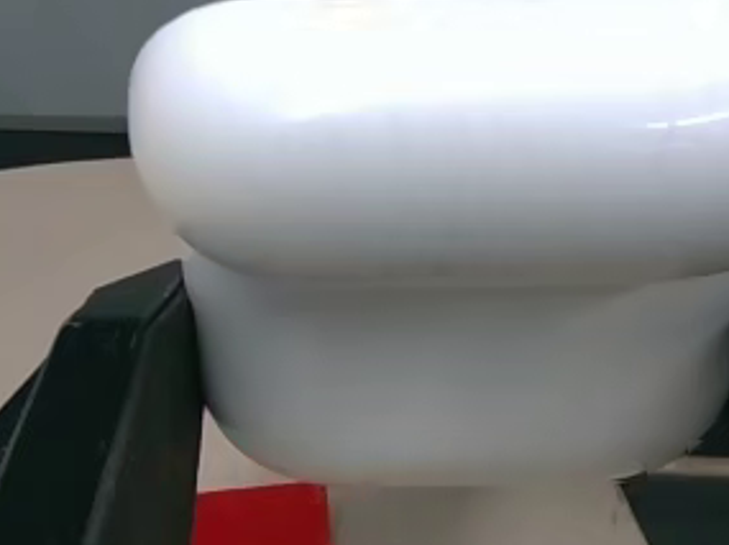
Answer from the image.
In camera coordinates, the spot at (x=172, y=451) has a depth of 84 millimeters.
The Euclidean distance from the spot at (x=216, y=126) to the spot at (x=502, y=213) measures 21 millimeters.
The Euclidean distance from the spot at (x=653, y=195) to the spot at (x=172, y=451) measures 44 millimeters.
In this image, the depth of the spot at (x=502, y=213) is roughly 70 millimeters.
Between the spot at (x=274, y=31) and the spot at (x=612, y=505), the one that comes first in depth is the spot at (x=274, y=31).
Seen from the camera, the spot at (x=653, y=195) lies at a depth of 69 millimeters.
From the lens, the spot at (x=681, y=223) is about 70 millimeters away.
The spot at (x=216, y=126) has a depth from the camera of 71 millimeters.
